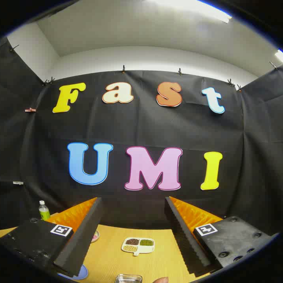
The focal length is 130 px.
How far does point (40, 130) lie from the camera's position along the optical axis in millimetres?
800

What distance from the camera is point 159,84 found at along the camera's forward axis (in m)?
0.81

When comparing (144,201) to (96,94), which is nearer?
(144,201)

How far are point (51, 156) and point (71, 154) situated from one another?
187mm

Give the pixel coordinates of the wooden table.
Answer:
(117,255)

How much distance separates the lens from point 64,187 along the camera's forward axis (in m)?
0.74

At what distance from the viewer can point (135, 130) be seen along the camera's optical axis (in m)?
0.77

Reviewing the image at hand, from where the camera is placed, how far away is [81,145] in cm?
76.9

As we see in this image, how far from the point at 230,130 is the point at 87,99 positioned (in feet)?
3.40

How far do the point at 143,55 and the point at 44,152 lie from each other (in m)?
1.24

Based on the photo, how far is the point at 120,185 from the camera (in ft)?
2.39

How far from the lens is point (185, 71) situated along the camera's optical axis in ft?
2.79

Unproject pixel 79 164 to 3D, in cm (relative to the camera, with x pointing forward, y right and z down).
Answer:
(75.5, -40.4, 17.2)

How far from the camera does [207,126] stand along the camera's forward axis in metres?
0.76

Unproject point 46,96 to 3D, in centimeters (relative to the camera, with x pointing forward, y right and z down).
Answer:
(84.0, -82.6, -47.4)

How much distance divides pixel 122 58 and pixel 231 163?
128.9cm

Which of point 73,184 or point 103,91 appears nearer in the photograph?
point 73,184

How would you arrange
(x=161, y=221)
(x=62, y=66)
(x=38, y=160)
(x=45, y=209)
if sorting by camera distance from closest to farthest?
(x=45, y=209) → (x=161, y=221) → (x=38, y=160) → (x=62, y=66)
